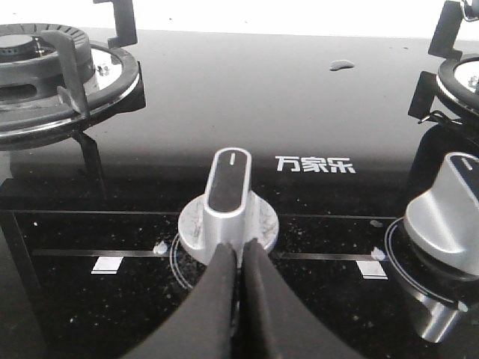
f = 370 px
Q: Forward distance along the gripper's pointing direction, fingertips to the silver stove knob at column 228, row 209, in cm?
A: Roughly 1.9 centimeters.
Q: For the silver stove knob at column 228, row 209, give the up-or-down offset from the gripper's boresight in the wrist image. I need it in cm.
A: 1.1 centimeters up.
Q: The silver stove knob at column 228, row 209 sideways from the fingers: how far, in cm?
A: 0.3 centimeters left.
